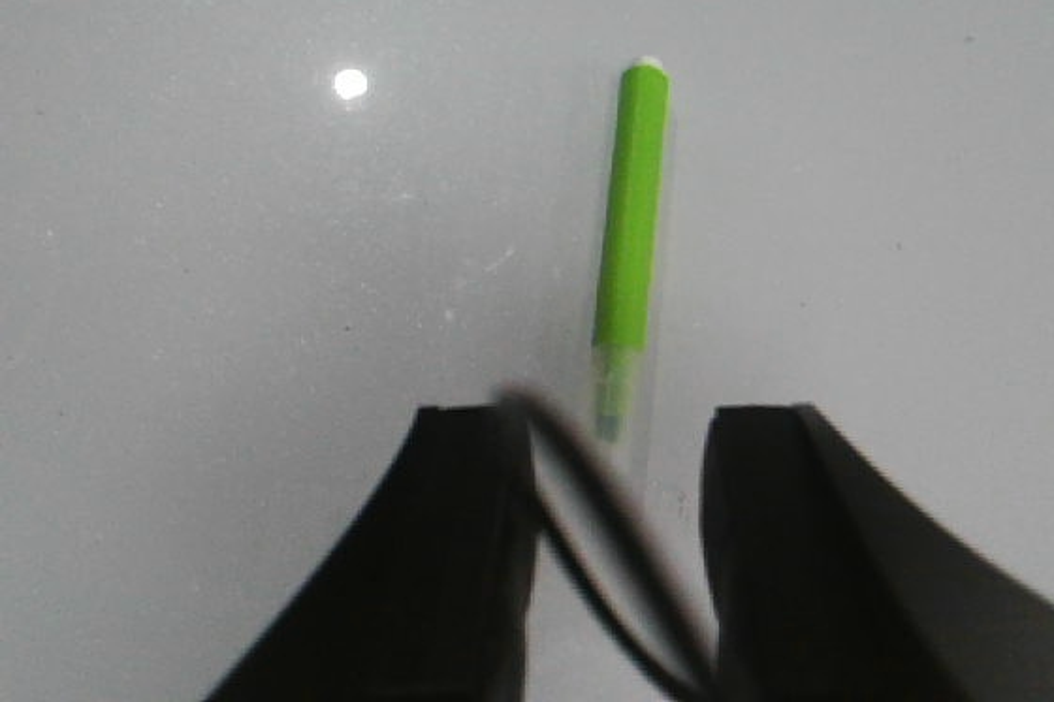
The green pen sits 27.8 cm from the camera.
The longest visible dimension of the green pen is 12.3 cm.
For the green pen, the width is 1.5 cm.
